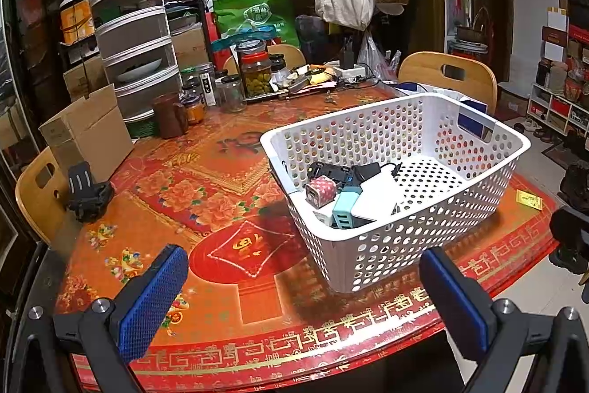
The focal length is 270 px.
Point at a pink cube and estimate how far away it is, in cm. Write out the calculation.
Position in the image: (320, 193)
Edges: (314, 178), (327, 204)
Apparent size = √((327 - 314)² + (204 - 178)²) = 29 px
Actual size ≈ 4.2 cm
Distance = focal length × actual size / apparent size = 270 × 4.2 / 29 = 39.1 cm
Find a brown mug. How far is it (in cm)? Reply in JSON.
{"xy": [169, 116], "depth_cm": 73.9}
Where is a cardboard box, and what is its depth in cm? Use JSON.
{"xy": [89, 132], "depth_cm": 53.7}
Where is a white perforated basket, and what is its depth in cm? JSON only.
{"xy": [480, 136], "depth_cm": 38.5}
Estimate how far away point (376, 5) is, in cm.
107.0
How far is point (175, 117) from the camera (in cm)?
75.0
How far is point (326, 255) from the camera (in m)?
0.250
